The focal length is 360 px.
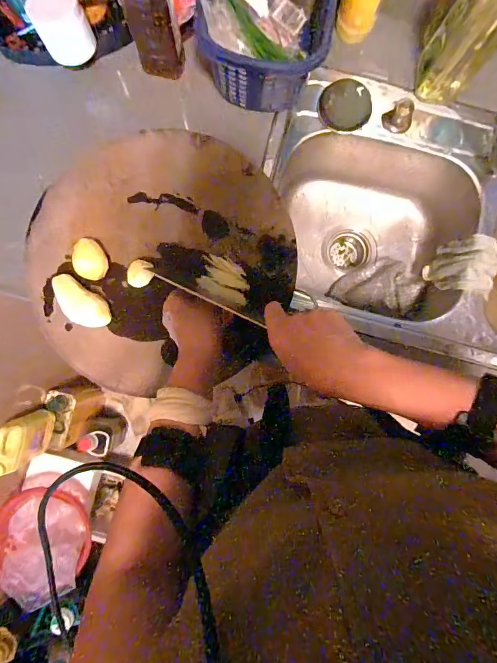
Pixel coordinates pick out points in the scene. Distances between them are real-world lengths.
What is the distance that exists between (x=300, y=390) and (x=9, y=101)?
66.5 centimetres

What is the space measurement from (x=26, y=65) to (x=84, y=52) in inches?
5.25

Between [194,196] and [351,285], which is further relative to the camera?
[351,285]

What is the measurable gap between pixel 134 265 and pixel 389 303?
45.1 centimetres

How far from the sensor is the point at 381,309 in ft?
2.208

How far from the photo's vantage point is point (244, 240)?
0.508 meters

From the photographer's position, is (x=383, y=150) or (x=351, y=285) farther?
(x=351, y=285)

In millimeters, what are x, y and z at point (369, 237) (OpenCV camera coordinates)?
(237, -185, 711)

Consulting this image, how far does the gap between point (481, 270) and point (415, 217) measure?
195 mm

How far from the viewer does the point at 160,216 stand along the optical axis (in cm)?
51.0

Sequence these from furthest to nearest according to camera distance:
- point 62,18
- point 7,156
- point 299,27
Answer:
1. point 7,156
2. point 299,27
3. point 62,18

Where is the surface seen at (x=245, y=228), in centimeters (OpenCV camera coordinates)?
(-0.5, -14.6, 51.1)

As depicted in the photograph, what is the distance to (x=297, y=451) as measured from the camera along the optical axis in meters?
0.337

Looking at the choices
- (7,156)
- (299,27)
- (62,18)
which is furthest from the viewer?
(7,156)

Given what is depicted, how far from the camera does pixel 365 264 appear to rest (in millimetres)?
708

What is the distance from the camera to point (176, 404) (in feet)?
1.154

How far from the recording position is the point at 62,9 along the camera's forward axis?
481 mm

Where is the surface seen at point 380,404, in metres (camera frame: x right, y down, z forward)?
(0.125, 0.069, 0.342)

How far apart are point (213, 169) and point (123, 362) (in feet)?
0.976

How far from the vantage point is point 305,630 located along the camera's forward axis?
0.262 meters

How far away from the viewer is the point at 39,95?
0.609 m

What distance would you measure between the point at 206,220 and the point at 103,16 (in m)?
0.355
